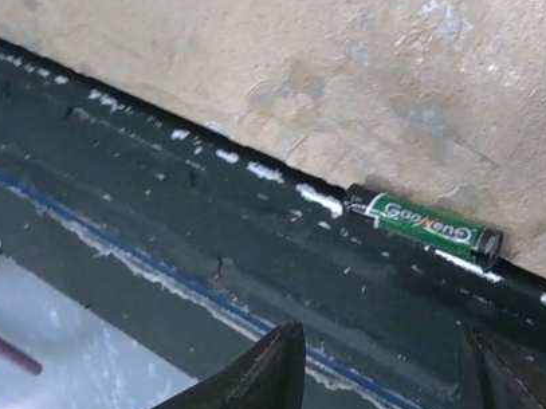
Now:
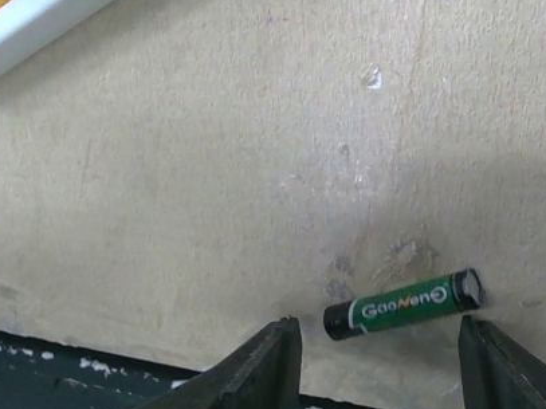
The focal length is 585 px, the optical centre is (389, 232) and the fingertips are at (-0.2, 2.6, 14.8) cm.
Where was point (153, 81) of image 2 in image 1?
out of view
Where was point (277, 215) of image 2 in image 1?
out of view
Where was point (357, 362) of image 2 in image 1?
[359, 143]
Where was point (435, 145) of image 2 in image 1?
out of view
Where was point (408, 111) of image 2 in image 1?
out of view
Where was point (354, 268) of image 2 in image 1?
[378, 30]
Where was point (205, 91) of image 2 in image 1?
out of view
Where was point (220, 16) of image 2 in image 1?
out of view
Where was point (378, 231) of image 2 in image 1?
out of view
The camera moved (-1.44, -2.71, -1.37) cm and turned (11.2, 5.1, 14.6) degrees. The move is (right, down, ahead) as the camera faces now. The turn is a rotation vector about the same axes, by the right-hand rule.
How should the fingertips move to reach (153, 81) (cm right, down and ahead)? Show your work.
Same point in image 1: out of view, so can't triangulate
Estimated depth ≈ 15.6 cm
Right of the camera = (x - centre x) × depth / focal length = (153 - 389) × 15.6 / 585 = -6.3 cm
Down from the camera = (y - centre y) × depth / focal length = (81 - 232) × 15.6 / 585 = -4.0 cm
From the fingertips = (right, down, depth) - fingertips = (-6.3, -4.0, 15.6) - (-0.2, 2.6, 14.8) = (-6.1, -6.6, 0.8) cm
Between the fingers? no
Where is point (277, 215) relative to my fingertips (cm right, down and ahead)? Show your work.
Same point in image 1: out of view, so can't triangulate
Estimated depth ≈ 16.0 cm
Right of the camera = (x - centre x) × depth / focal length = (277 - 389) × 16.0 / 585 = -3.1 cm
Down from the camera = (y - centre y) × depth / focal length = (215 - 232) × 16.0 / 585 = -0.5 cm
From the fingertips = (right, down, depth) - fingertips = (-3.1, -0.5, 16.0) - (-0.2, 2.6, 14.8) = (-2.9, -3.1, 1.2) cm
Between the fingers? no
